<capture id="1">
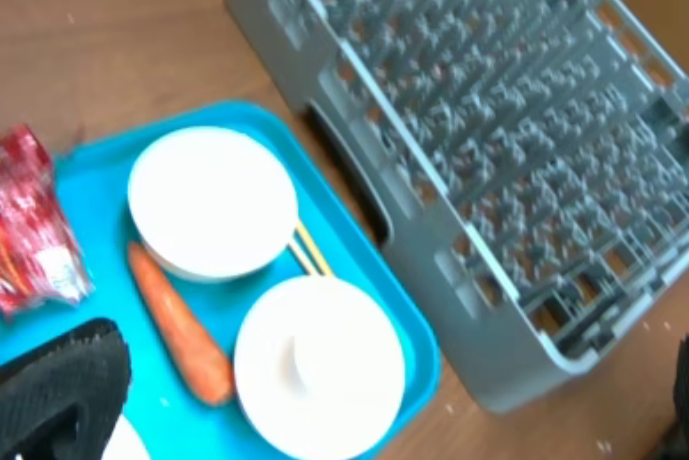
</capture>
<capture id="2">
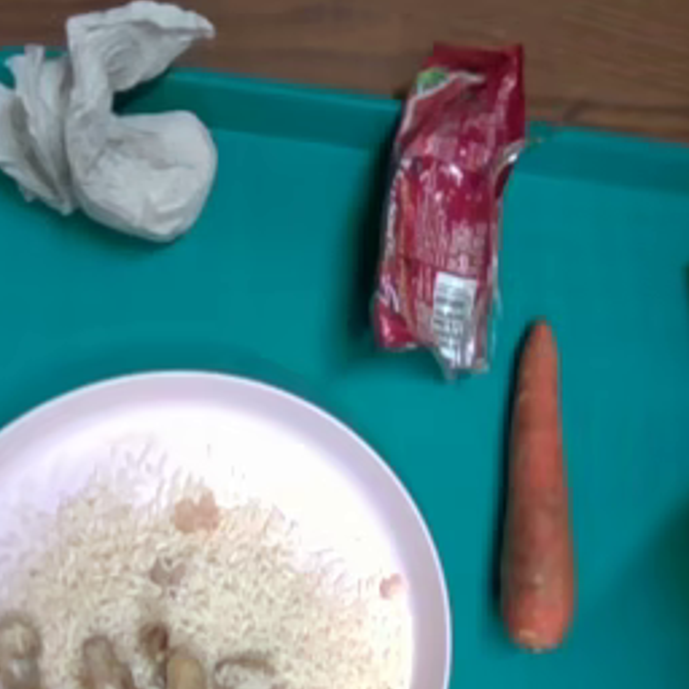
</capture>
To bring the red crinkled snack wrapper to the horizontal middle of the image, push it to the left.
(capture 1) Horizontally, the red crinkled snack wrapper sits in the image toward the left.
